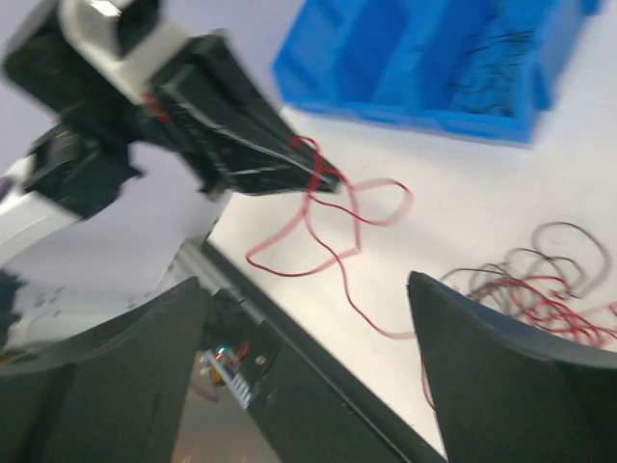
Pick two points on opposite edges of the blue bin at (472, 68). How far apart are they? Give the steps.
Real size ≈ 46.0 cm
Edge pixels: (274, 70), (561, 70)
Size in the image = 561 - 274 = 287 px
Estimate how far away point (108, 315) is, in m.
0.478
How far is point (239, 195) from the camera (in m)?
0.816
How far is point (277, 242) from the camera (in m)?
0.692
